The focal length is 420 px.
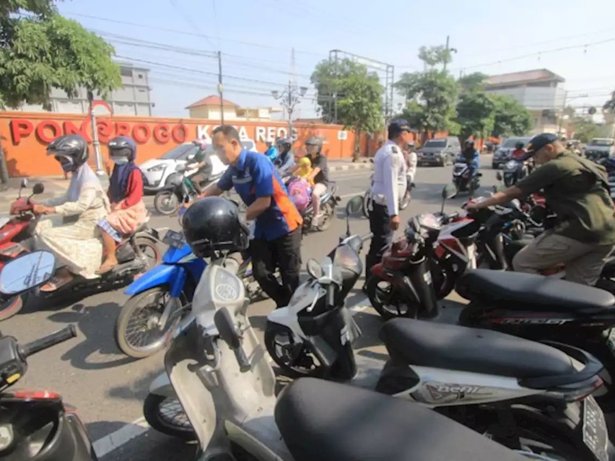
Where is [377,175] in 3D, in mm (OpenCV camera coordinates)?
(703, -558, 4259)

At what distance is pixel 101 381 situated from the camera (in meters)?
2.93

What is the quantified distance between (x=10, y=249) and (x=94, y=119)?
11.1m

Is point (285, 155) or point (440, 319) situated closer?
point (440, 319)

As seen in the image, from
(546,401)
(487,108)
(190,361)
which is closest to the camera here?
(546,401)

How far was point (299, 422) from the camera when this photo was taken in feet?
4.40

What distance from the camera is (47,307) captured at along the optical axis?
4142mm

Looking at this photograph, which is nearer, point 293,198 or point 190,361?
point 190,361

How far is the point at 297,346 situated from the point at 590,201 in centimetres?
252

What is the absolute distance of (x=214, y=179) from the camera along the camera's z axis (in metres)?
10.9

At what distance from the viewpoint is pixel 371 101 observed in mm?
25620

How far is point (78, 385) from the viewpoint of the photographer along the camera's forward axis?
9.42 ft

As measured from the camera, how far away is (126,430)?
243 centimetres

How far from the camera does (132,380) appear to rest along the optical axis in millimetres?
2957

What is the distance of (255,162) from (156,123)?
16.7m

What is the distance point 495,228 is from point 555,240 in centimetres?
106

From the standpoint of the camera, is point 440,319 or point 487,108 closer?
point 440,319

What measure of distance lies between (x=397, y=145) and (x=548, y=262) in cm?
169

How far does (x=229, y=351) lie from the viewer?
1998mm

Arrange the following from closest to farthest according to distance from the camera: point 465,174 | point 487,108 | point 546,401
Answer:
point 546,401
point 465,174
point 487,108

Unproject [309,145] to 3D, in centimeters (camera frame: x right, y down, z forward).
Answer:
(3, -150, 736)

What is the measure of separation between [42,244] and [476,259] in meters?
4.42

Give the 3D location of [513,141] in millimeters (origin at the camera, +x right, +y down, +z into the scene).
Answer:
(10816, -4704, 22321)
